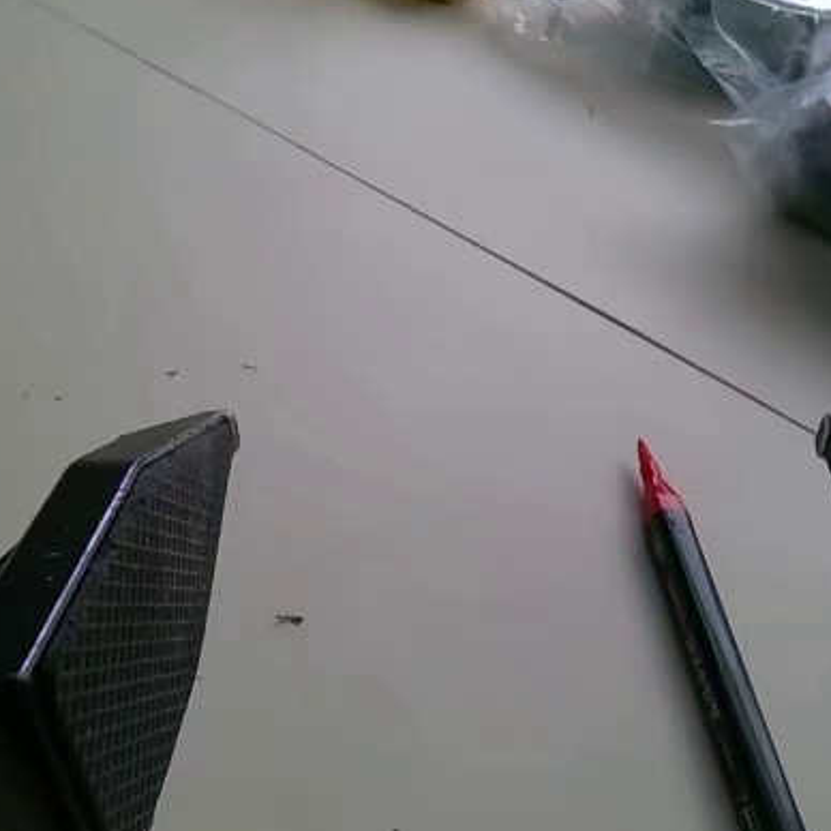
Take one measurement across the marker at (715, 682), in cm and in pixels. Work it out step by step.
Physical size ≈ 1.1 cm
Endpoints: (695, 689), (745, 673)
Size in the image = √((745 − 695)² + (689 − 673)²) = 52 px
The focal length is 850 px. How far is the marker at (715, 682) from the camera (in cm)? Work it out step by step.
Distance = focal length × physical size ÷ size in the image = 850 × 1.1 ÷ 52 = 18.0 cm
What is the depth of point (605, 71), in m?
0.431
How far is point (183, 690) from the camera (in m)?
0.083
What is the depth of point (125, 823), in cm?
6.9
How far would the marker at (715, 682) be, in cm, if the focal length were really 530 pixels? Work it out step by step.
Distance = focal length × physical size ÷ size in the image = 530 × 1.1 ÷ 52 = 11.2 cm
